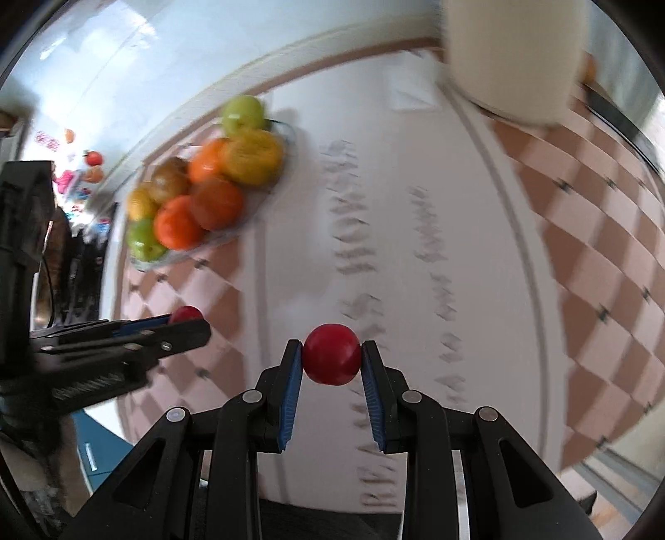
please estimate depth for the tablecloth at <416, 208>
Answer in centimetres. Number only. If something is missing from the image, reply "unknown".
19.6
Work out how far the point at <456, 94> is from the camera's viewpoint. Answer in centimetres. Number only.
20.3
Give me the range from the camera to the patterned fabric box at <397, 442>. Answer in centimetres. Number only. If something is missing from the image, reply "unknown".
unknown
